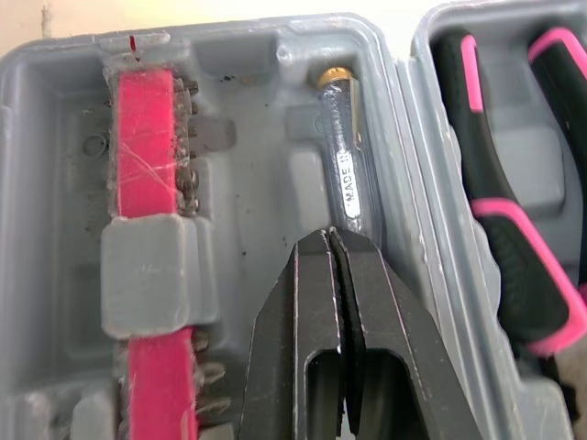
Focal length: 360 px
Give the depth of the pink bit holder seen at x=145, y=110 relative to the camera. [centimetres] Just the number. 10.6
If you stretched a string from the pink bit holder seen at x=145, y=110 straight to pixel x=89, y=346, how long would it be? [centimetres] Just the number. 6.9
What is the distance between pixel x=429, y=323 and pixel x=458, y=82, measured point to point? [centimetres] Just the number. 7.8
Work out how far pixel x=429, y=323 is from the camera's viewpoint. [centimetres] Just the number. 6.3
